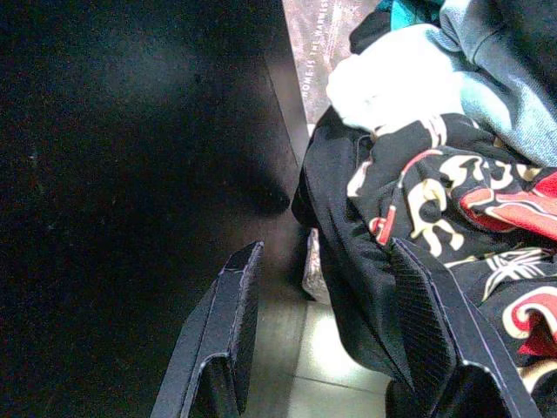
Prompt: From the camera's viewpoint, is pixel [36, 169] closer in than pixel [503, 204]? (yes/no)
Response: yes

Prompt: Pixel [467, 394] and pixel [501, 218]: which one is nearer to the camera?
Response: pixel [467, 394]

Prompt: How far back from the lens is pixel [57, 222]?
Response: 4.6 in

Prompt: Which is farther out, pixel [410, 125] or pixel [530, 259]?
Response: pixel [410, 125]

